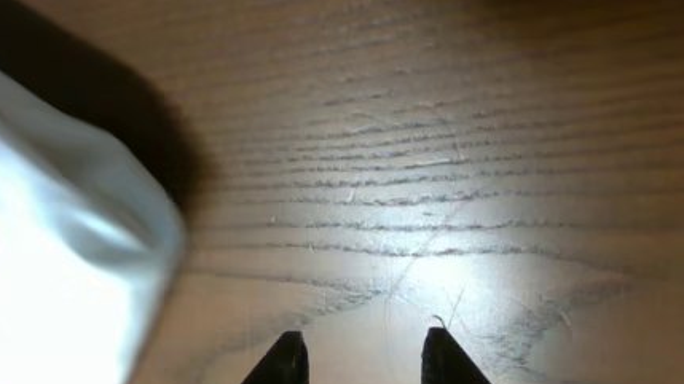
Is the spot at (117, 163) in excess of 130 mm from the lens?
A: No
B: Yes
Answer:
B
Check which of the spot at (515, 117) and the spot at (235, 287) is farther from the camera.
A: the spot at (515, 117)
B: the spot at (235, 287)
Answer:
B
How far does the camera sit from the spot at (335, 203)?
A: 97 mm
B: 52 mm
C: 179 mm
D: 28 mm
Answer:
C
How far does the spot at (670, 74) sit from the spot at (235, 287)?
A: 100 mm
B: 164 mm
Answer:
B
